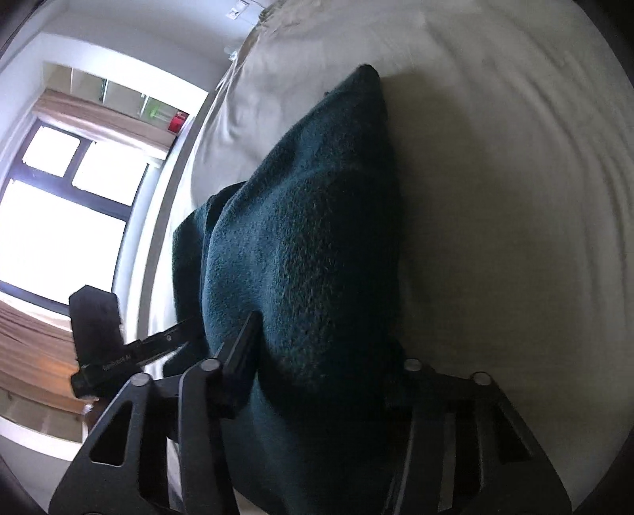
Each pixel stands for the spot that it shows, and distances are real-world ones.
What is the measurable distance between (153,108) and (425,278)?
9.577 ft

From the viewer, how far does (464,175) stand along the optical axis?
0.098m

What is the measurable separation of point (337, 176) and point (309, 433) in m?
0.104

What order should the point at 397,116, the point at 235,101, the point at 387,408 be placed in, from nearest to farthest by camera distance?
the point at 387,408
the point at 397,116
the point at 235,101

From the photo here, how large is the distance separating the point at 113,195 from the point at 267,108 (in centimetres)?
271.5

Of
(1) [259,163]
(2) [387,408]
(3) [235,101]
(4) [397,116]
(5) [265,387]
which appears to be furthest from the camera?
(3) [235,101]

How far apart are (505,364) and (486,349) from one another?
0.45 inches

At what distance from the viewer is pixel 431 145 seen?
113mm

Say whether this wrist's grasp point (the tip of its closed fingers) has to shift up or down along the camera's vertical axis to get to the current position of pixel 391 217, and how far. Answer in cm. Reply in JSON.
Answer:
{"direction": "up", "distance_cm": 5.5}

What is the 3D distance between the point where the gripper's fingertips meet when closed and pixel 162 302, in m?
0.439

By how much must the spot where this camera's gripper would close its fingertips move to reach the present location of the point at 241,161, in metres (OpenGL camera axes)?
(-0.090, 0.162, -0.160)

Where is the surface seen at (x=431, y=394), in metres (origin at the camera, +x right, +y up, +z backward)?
(0.036, -0.041, -0.060)

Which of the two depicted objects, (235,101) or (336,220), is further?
(235,101)

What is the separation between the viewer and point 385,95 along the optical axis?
144mm

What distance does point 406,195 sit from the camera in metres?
0.121

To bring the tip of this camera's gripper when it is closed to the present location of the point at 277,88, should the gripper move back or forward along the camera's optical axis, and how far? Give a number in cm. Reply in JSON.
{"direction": "forward", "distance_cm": 16.0}

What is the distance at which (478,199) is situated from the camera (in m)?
0.092

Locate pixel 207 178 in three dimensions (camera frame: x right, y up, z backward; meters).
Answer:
(-0.181, 0.140, -0.386)

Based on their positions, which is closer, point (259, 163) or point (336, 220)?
point (336, 220)

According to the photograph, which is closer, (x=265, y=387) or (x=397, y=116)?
(x=265, y=387)

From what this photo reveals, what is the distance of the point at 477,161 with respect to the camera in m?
0.094

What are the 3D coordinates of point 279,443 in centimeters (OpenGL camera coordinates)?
(-1.4, -7.9, -8.4)

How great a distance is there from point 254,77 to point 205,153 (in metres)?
0.198

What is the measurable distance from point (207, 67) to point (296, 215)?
8.199 feet

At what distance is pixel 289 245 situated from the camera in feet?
0.304

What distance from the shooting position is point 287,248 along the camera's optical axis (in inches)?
3.67

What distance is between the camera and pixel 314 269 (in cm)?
8.6
